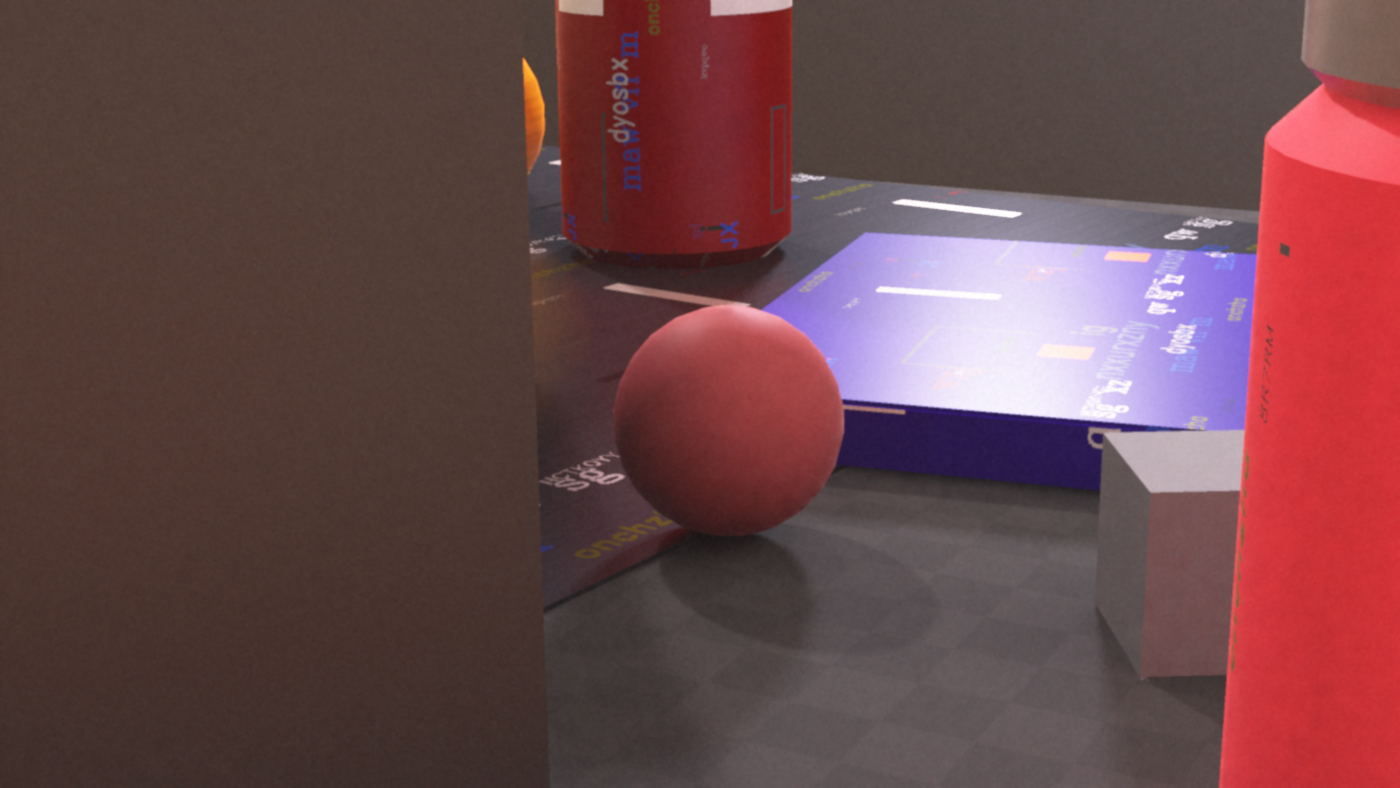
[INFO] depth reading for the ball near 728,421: 335 mm
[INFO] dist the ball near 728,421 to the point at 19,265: 177 mm
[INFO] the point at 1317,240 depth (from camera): 159 mm
